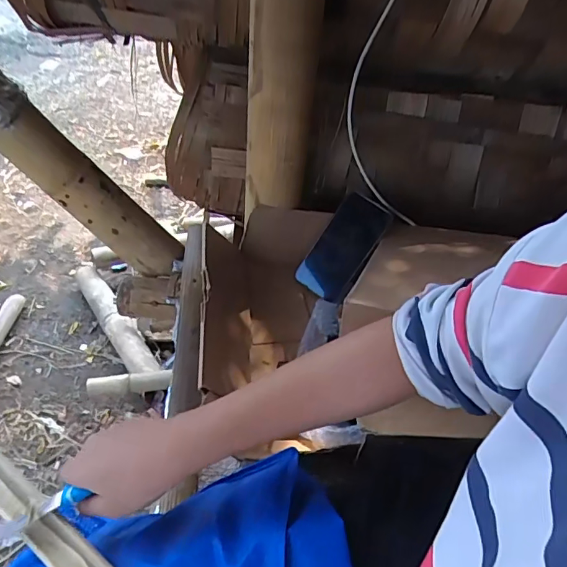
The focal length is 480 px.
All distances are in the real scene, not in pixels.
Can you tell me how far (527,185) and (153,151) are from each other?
1653mm

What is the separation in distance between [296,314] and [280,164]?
22.2cm

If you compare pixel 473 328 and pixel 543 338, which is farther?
pixel 473 328

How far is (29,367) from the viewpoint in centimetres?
135.7

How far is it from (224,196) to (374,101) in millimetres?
288

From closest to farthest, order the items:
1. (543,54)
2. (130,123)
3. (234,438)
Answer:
(234,438) → (543,54) → (130,123)

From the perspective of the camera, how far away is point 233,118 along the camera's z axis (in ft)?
2.315

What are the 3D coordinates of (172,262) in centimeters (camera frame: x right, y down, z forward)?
(-17.3, -3.3, 74.3)

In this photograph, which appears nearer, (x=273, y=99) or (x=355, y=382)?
(x=355, y=382)

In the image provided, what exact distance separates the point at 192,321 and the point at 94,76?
211.8 centimetres

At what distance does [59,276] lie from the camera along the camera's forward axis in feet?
5.246

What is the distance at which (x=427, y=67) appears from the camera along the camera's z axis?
2.334 ft

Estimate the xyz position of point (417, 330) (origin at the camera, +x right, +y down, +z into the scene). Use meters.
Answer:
(0.102, 0.036, 0.364)

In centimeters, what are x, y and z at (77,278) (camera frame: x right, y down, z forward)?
(-68.1, -1.7, 157.9)

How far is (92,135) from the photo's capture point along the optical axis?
2070 mm

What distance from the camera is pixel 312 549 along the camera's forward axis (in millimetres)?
365

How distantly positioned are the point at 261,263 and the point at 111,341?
0.846m

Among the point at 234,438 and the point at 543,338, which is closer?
the point at 543,338

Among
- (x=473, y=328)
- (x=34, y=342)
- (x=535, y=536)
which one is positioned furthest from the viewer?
(x=34, y=342)

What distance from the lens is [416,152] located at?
77.8cm

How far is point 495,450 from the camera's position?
0.304 m

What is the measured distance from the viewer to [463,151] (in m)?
0.784

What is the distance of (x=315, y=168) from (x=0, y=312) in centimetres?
111.2
